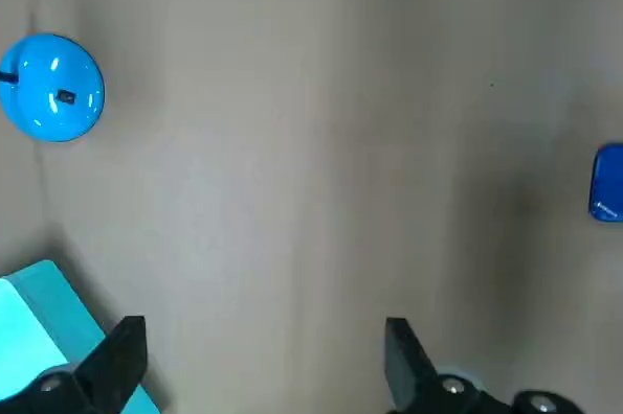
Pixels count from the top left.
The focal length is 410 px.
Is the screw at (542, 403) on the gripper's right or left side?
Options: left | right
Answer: right
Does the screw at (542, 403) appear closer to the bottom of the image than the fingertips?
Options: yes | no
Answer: yes
